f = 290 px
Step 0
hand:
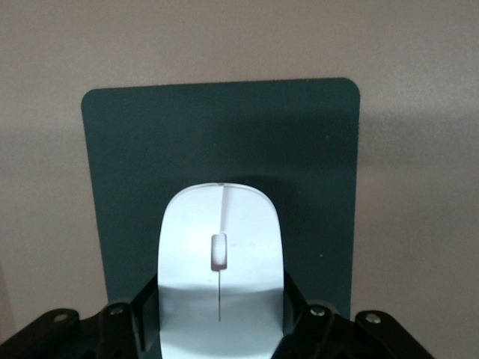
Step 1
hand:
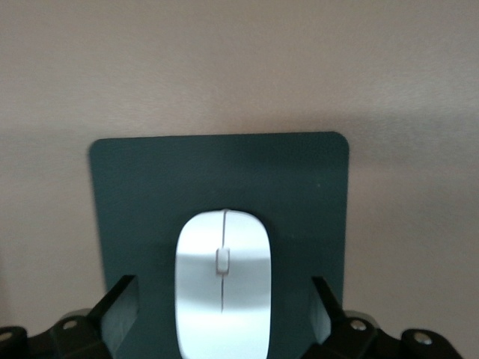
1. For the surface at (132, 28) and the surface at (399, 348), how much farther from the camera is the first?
6.8 cm
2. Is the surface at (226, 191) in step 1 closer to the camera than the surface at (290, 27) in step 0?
no
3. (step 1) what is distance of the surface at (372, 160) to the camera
17.8 cm
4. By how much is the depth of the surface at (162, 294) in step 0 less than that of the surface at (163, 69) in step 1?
4.9 cm
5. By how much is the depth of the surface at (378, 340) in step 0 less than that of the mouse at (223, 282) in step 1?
7.2 cm
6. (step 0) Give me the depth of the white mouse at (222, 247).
12.3 cm
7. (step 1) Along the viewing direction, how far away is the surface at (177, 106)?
17.6 cm
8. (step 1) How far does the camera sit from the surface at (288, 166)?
17.9 cm
